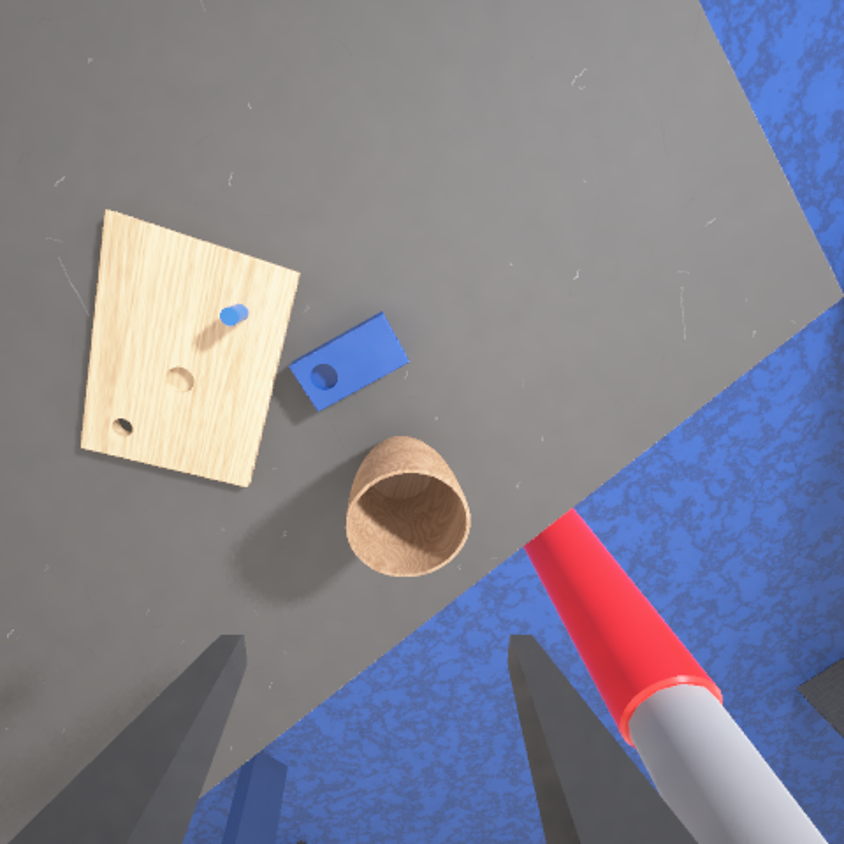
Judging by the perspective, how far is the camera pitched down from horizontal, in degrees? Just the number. 69
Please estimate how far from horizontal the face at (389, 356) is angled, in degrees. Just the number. 0
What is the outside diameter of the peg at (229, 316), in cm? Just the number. 1.0
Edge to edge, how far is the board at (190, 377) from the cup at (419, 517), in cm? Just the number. 6.5
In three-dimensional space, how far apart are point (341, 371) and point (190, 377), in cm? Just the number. 9.0
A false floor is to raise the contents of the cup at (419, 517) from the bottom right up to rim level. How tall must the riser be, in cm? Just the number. 6.6
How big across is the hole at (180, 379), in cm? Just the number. 1.5
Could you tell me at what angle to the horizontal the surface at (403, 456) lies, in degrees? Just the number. 87
